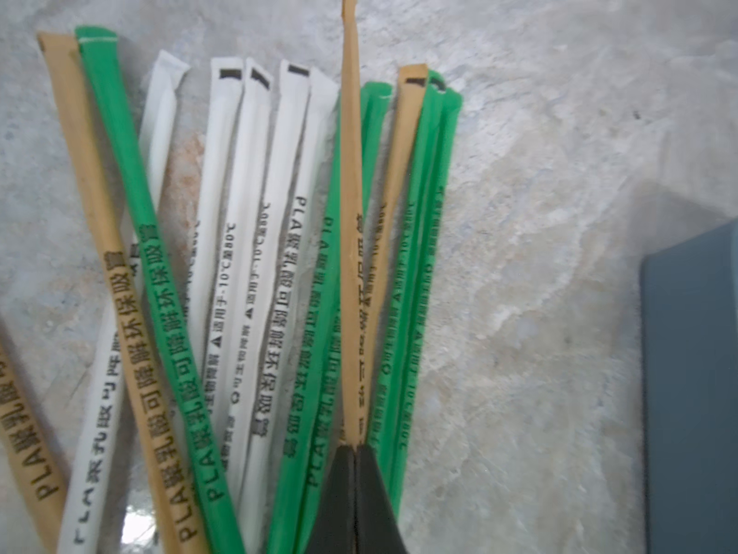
pixel column 618, row 88 range from camera (cm):
20.8
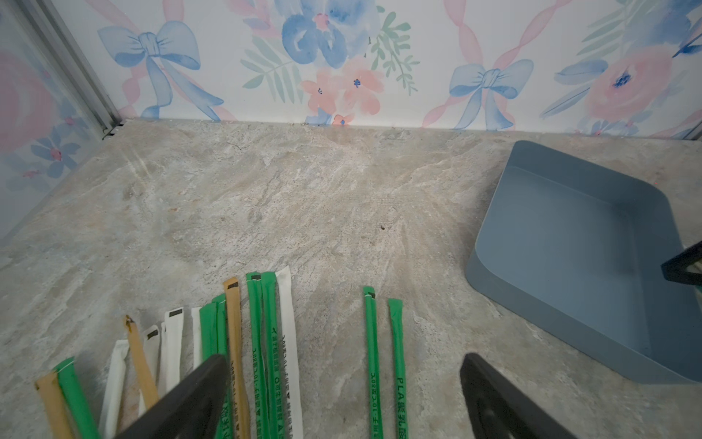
pixel column 507, row 76 range from camera (cm):
43.5
